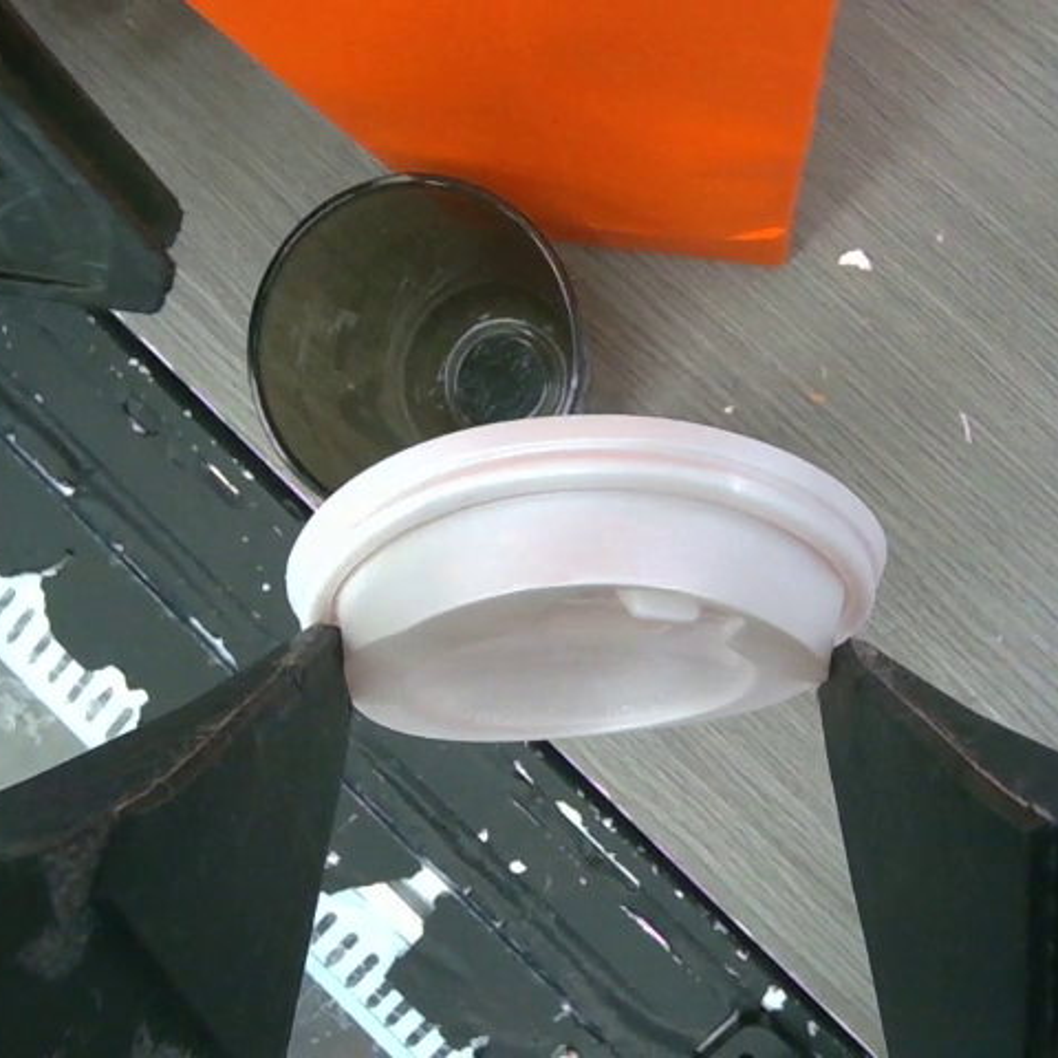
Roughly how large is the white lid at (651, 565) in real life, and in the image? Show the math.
Physical span: about 8.5 cm
Opposite edges: (294, 608), (883, 538)
Span in pixels = sqrt((883 - 294)^2 + (608 - 538)^2) = 593 px
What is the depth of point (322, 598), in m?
0.13
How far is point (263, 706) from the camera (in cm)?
11.0
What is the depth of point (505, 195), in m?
0.26
